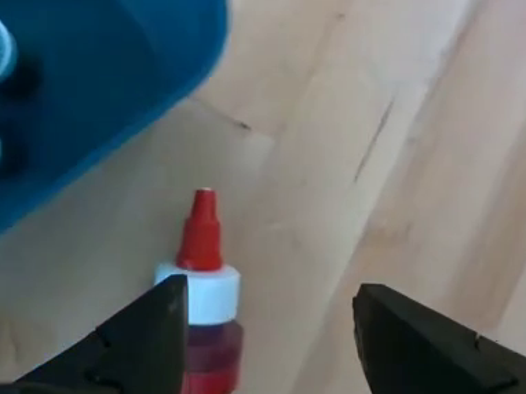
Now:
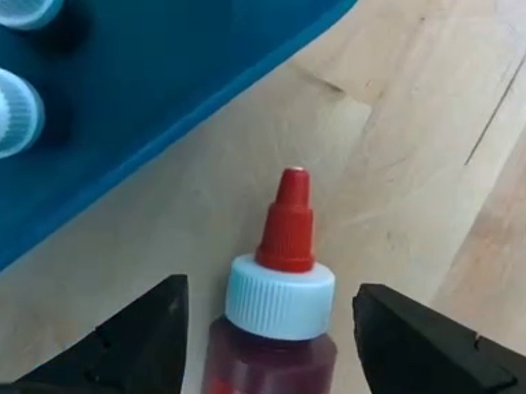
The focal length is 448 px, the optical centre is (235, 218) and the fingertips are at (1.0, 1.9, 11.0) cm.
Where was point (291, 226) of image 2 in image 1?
[202, 235]
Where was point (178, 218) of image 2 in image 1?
[113, 231]
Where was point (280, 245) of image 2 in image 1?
[194, 251]
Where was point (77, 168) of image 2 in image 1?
[29, 191]
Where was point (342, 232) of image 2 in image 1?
[254, 240]
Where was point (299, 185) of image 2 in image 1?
[207, 202]
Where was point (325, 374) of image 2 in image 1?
[235, 352]
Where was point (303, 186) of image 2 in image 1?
[211, 203]
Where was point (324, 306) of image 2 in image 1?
[231, 297]
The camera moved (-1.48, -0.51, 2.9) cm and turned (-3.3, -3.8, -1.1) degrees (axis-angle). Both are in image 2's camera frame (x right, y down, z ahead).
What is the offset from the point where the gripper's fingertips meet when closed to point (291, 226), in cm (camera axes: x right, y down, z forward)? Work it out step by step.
Same point in image 1: (202, 235)
Lens distortion: small
Without the rotation = (202, 235) rotated by (3.3, 3.8, 1.1) degrees = (232, 209)
Parallax in x = 232 - 291 = -59 px
Pixels from centre = 232 - 235 = -3 px
Depth = (focal length · move right - pixels from centre · move ahead) / parallax = (448 · (-1.48) - (-3) · 2.9) / (-59) = (-663.04 - (-8.7)) / (-59) = -654.34 / (-59) = 11.1 cm
Right of the camera = (x - centre x) · depth / focal length = (291 - 235) · 11.1 / 448 = 1.4 cm
Down from the camera = (y - centre y) · depth / focal length = (226 - 218) · 11.1 / 448 = 0.2 cm
From the fingertips = (right, down, depth) - fingertips = (1.4, 0.2, 11.1) - (1.0, 1.9, 11.0) = (0.4, -1.7, 0.1) cm
Between the fingers? maybe
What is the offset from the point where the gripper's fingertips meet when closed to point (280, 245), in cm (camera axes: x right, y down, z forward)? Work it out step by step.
Same point in image 1: (194, 251)
Lens distortion: small
Without the rotation = (194, 251) rotated by (3.3, 3.8, 1.1) degrees = (224, 225)
Parallax in x = 224 - 280 = -56 px
Pixels from centre = 224 - 235 = -11 px
Depth = (focal length · move right - pixels from centre · move ahead) / parallax = (448 · (-1.48) - (-11) · 2.9) / (-56) = (-663.04 - (-31.9)) / (-56) = -631.14 / (-56) = 11.3 cm
Right of the camera = (x - centre x) · depth / focal length = (280 - 235) · 11.3 / 448 = 1.1 cm
Down from the camera = (y - centre y) · depth / focal length = (245 - 218) · 11.3 / 448 = 0.7 cm
From the fingertips = (right, down, depth) - fingertips = (1.1, 0.7, 11.3) - (1.0, 1.9, 11.0) = (0.1, -1.2, 0.3) cm
Between the fingers? maybe
